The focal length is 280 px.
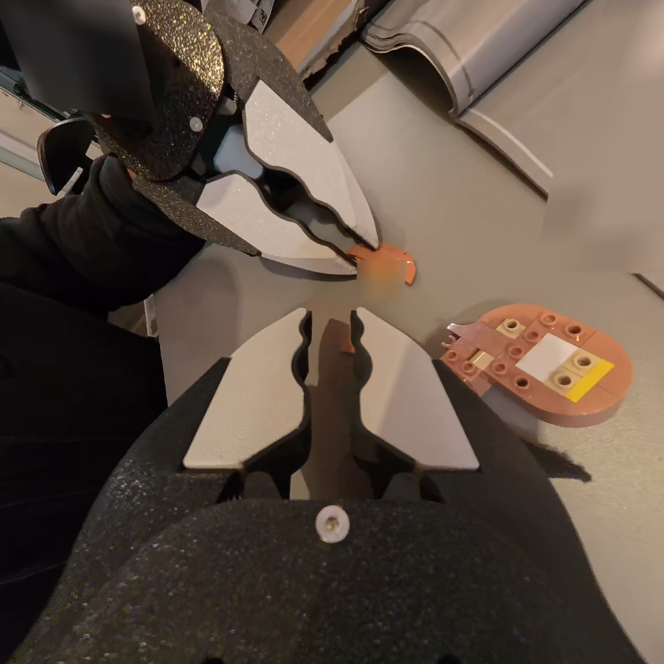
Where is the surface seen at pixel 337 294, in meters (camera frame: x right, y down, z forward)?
(0.003, -0.024, 0.179)

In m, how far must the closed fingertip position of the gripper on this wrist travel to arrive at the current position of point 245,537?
0.107

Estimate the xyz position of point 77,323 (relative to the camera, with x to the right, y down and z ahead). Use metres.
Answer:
(-0.237, -0.008, 0.259)

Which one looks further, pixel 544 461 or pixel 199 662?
pixel 544 461

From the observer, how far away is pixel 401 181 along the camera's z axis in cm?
16.9

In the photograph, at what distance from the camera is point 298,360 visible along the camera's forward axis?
0.314ft

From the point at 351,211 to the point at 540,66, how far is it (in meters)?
0.108

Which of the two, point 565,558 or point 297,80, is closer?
point 565,558

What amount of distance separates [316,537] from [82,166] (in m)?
0.579

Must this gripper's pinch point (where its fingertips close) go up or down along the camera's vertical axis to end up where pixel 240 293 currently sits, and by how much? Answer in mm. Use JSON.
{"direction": "up", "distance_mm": 23}

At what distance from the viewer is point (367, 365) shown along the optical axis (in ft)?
0.315

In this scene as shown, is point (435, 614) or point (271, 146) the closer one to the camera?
point (435, 614)

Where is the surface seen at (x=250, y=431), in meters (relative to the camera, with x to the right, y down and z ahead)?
(-0.020, 0.025, 0.070)

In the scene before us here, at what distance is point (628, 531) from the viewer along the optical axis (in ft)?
0.300

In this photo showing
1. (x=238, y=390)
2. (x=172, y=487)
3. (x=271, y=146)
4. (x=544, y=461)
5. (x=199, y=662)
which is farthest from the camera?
(x=271, y=146)

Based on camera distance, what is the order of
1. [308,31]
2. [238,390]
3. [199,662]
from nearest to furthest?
[199,662], [238,390], [308,31]

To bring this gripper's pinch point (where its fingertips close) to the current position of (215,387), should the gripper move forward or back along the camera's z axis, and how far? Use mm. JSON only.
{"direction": "back", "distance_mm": 62}

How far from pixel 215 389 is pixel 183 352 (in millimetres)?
212

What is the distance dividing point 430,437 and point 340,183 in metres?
0.124

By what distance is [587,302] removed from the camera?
0.109 metres

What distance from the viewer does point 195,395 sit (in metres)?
0.079

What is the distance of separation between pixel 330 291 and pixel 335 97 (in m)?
0.162

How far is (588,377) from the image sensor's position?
0.281 feet

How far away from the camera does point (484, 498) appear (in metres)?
0.058

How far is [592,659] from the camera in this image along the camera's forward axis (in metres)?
0.037

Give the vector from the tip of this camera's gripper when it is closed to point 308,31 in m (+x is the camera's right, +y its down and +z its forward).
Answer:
(-0.021, -0.265, 0.111)

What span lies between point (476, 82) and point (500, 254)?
8.4 cm
